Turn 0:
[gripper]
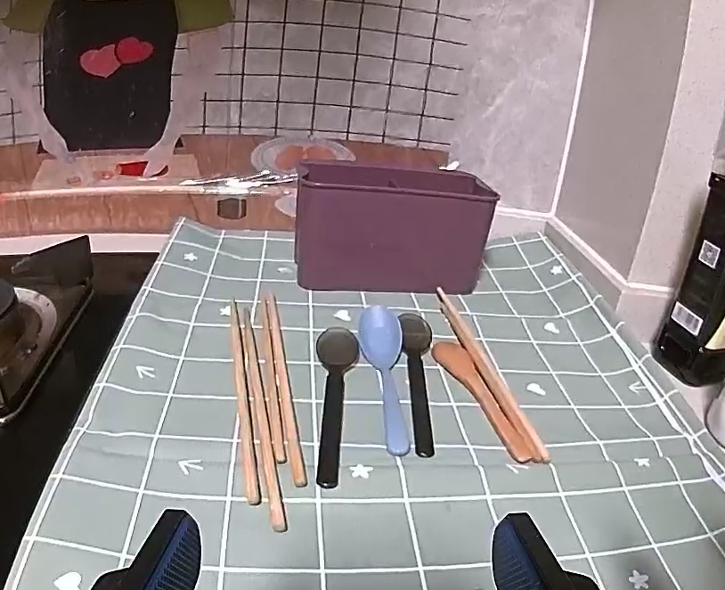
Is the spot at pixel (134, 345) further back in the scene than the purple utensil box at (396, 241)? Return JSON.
{"estimate": false}
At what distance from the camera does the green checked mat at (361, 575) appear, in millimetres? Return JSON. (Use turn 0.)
{"estimate_mm": 243}
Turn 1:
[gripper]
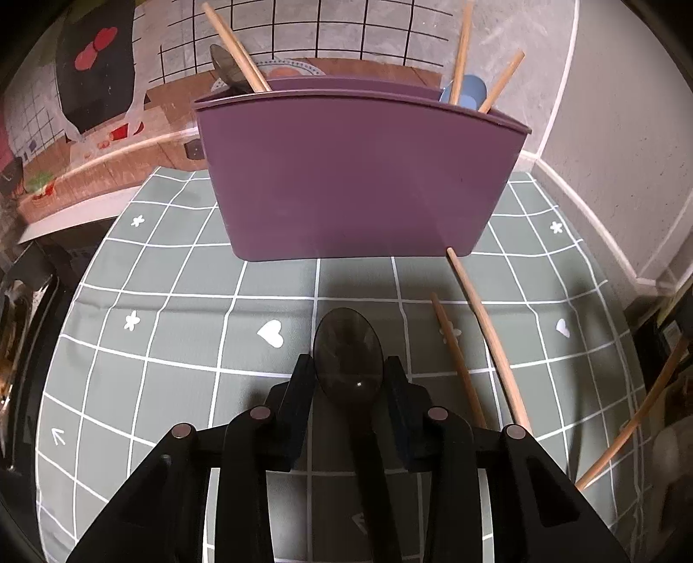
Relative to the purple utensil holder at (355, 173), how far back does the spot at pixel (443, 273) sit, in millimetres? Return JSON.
{"estimate_mm": 48}
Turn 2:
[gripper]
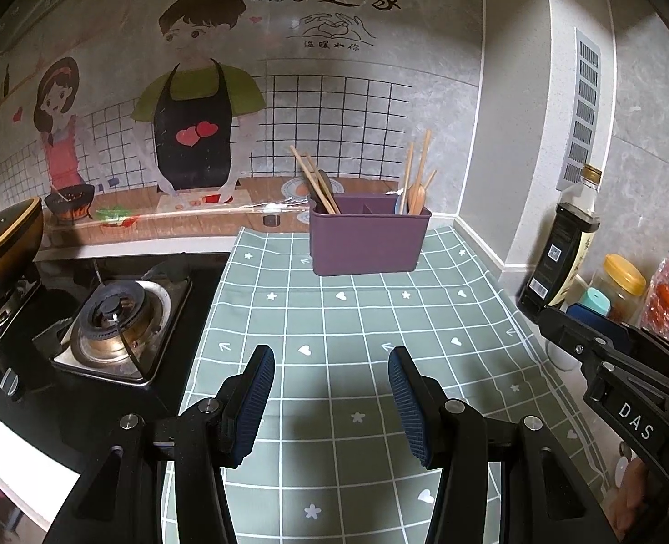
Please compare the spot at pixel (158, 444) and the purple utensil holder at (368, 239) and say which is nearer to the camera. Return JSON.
{"estimate": "spot at pixel (158, 444)"}
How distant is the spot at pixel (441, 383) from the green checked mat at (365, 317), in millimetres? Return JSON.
{"estimate_mm": 136}
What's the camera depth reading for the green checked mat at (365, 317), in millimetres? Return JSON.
{"estimate_mm": 374}
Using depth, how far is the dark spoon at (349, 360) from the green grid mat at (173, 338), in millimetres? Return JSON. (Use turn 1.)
{"estimate_mm": 103}
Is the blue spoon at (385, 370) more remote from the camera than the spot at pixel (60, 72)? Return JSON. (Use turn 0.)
{"estimate": false}
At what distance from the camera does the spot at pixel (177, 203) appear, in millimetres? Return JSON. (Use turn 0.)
{"estimate_mm": 610}
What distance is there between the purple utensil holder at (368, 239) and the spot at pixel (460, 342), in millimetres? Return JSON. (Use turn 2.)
{"estimate_mm": 201}
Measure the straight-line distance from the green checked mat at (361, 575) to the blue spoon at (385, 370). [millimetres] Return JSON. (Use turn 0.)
{"estimate_mm": 187}
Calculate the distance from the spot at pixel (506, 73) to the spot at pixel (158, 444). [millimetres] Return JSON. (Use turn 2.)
{"estimate_mm": 590}
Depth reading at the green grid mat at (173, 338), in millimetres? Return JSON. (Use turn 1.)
{"estimate_mm": 130}
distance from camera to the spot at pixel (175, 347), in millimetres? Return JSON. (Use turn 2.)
{"estimate_mm": 298}
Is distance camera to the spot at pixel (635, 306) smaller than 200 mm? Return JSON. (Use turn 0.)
{"estimate": false}
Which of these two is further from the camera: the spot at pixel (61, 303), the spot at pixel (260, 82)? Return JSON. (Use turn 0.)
{"estimate": "spot at pixel (260, 82)"}
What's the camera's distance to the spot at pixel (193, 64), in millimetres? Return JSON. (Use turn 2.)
{"estimate_mm": 349}
